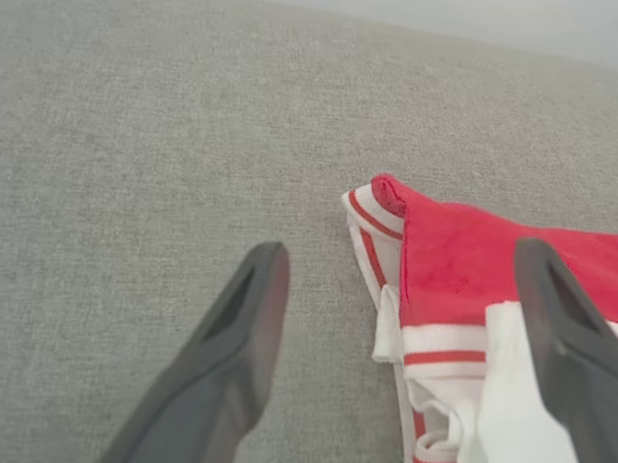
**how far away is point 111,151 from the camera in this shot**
10.2 in

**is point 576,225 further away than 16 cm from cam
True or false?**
True

